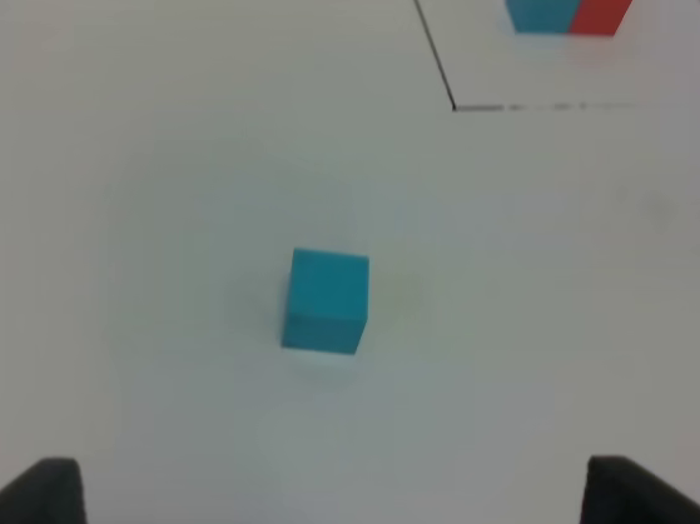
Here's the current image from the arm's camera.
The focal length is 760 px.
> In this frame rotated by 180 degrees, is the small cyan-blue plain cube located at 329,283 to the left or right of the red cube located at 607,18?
right
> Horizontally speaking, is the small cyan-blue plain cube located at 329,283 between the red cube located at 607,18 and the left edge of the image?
yes
